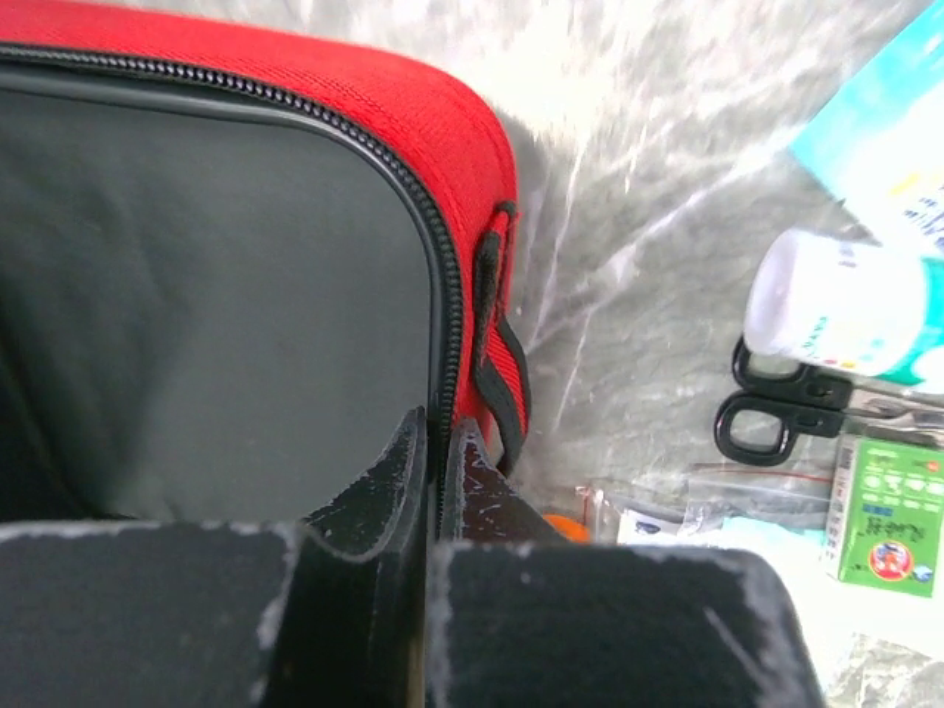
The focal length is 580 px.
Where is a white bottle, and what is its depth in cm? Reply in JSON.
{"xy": [857, 309], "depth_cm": 18.4}
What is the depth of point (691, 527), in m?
0.255
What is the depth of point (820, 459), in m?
0.239
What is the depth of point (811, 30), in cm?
20.1
